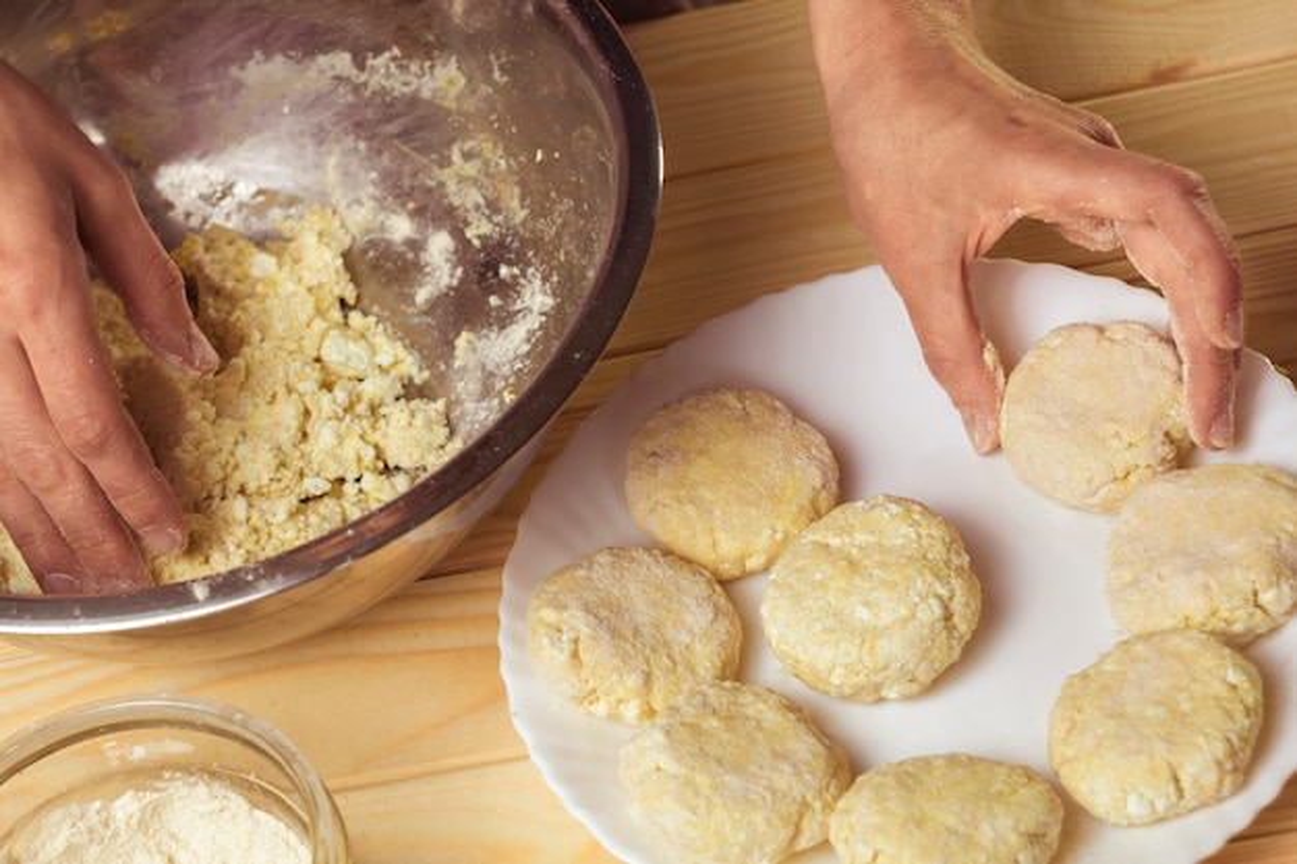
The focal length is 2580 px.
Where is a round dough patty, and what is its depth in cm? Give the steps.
Pixel: (873, 599)
Endpoints: (771, 649), (966, 554)
Size in pixels = √((966 − 771)² + (649 − 554)²) = 217 px
True size ≈ 6.3 cm
Depth = focal length × true size ÷ size in pixels = 2580 × 6.3 ÷ 217 = 74.9 cm
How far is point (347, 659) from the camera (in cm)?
79.5
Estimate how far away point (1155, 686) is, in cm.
71.9
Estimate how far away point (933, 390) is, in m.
0.822
